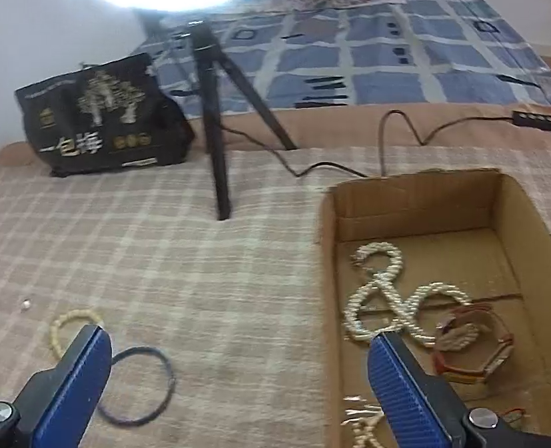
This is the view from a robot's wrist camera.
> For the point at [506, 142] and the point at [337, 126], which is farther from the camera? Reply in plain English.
The point at [337, 126] is the farther one.
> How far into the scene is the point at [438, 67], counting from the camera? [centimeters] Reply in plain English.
The camera is 65.2 cm from the point at [438, 67].
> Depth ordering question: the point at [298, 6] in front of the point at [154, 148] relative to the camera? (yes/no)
No
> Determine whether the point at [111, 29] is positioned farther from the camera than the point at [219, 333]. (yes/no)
Yes
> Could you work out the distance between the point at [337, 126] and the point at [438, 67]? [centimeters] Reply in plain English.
Best guess: 29.3 cm.
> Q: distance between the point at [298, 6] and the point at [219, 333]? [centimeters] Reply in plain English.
Somewhere around 96.9 cm.
